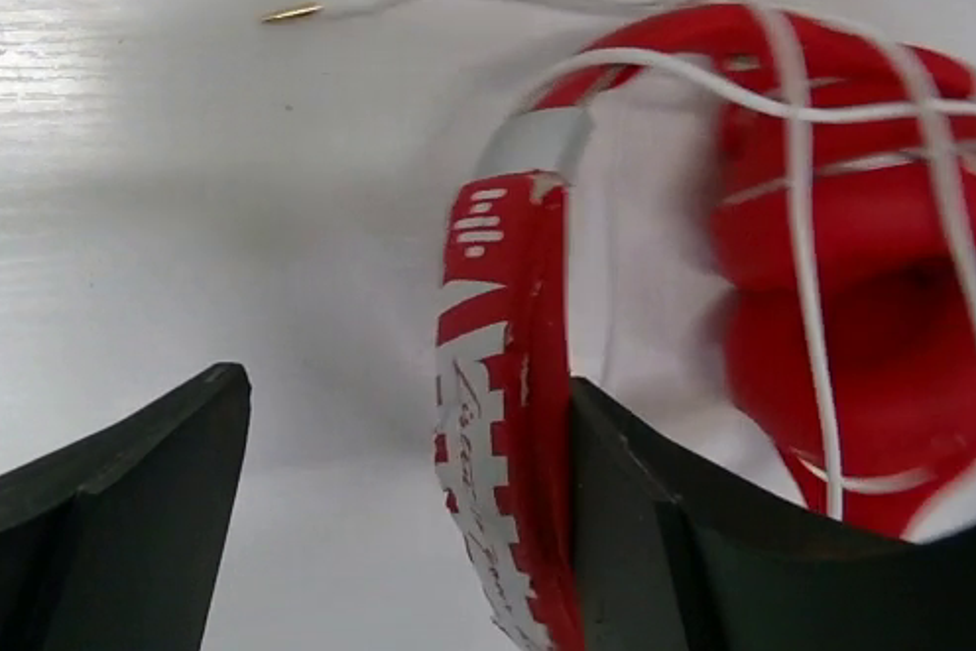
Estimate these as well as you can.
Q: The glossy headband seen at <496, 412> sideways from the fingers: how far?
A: 1.8 cm right
